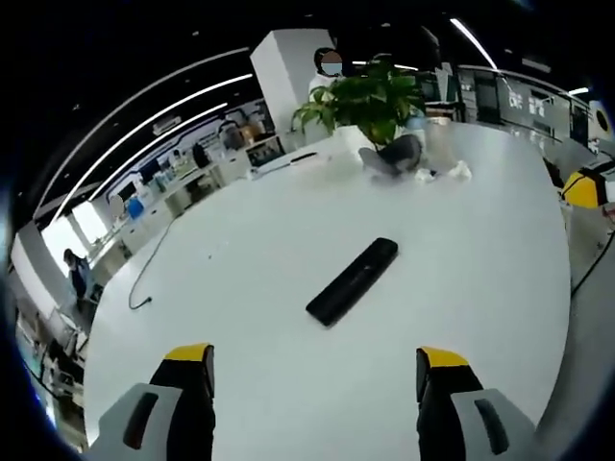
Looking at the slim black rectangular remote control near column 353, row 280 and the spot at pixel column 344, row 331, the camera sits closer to the spot at pixel column 344, row 331.
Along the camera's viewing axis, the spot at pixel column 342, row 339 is 20.1 centimetres out.
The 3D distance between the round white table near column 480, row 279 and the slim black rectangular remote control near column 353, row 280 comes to 16.9 centimetres.
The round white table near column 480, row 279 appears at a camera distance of 19.3 centimetres.
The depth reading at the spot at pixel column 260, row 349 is 21.5 centimetres.
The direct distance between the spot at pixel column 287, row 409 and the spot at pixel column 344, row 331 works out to 10.6 centimetres.
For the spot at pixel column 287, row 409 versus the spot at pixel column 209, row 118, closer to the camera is the spot at pixel column 287, row 409.
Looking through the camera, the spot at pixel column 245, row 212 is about 53.4 centimetres away.
